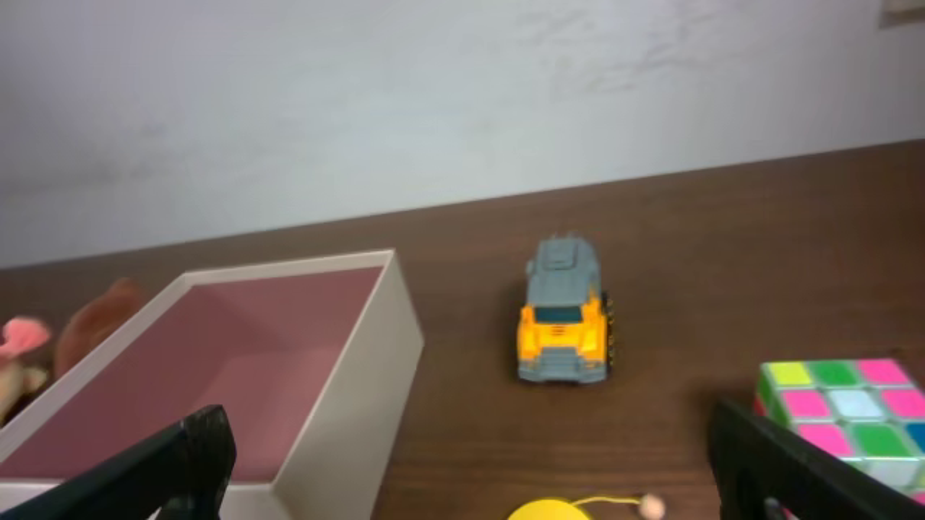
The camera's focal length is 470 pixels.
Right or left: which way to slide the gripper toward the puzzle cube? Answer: right
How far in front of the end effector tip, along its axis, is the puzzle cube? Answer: 92 mm
